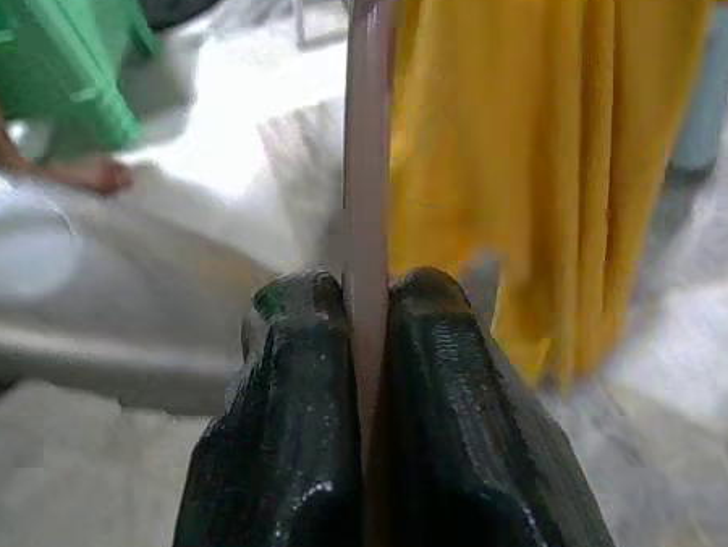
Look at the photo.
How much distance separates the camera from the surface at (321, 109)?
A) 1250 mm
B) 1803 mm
A

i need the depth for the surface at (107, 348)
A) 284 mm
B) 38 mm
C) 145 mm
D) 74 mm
A

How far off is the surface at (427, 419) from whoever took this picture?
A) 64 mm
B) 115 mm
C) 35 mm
A

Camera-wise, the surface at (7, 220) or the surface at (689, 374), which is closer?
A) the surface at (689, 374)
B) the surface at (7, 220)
B

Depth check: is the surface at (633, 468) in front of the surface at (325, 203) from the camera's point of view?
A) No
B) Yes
B

